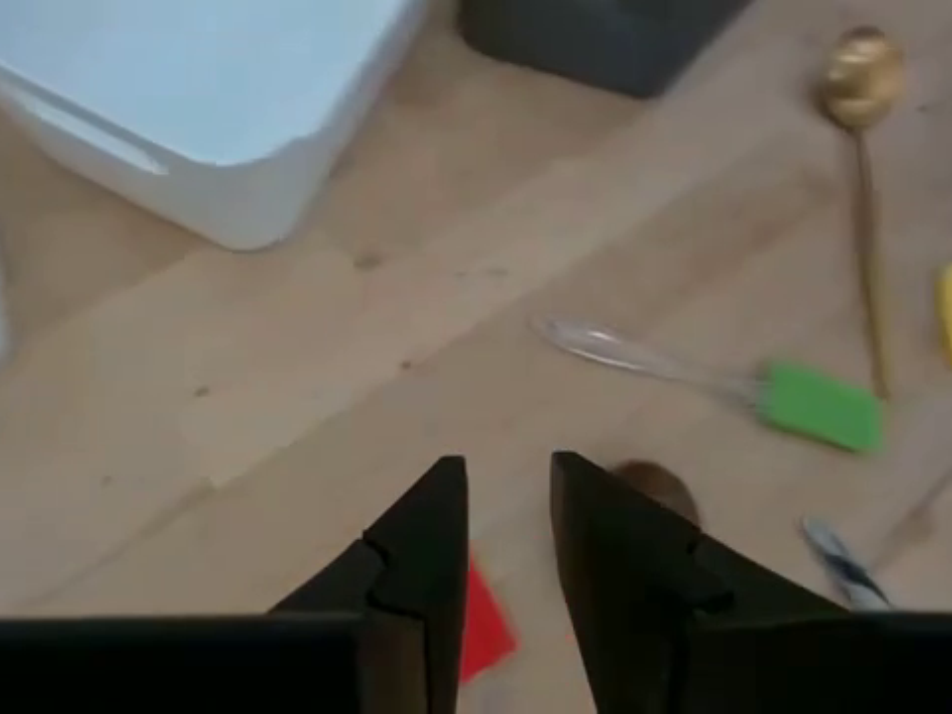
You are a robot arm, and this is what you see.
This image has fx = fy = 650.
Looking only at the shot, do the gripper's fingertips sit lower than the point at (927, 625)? No.
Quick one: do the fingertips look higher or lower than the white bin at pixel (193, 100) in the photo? The fingertips are lower in the photo.
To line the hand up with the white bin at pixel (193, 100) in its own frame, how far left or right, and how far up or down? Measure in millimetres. Move 122 mm to the left and 69 mm up.
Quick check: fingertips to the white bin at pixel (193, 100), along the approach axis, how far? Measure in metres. Roughly 0.209 m ahead of the tips.
